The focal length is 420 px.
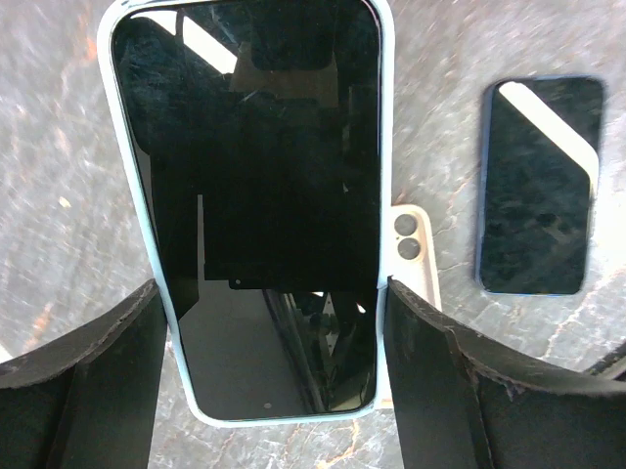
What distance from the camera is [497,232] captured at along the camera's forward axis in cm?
30.3

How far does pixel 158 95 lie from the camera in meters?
0.11

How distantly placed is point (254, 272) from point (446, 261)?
0.22 meters

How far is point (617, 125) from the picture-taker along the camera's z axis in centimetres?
29.1

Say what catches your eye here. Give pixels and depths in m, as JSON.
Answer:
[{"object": "cased phone", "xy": [253, 148], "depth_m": 0.115}]

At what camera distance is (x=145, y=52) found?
0.10m

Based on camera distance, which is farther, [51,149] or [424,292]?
[51,149]

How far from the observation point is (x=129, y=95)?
0.11 meters

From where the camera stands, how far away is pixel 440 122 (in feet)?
0.99

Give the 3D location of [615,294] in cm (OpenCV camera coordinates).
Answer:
(21.0, 4.2, 30.6)

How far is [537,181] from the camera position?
295 millimetres

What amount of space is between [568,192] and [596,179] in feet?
0.07

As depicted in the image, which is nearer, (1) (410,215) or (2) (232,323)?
(2) (232,323)

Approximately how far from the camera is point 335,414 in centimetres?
16.4

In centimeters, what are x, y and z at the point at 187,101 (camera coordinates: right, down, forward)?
(-3.3, -3.5, 10.9)

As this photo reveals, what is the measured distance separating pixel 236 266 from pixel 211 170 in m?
0.03

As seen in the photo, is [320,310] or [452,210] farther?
[452,210]

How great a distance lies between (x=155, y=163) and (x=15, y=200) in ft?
1.06
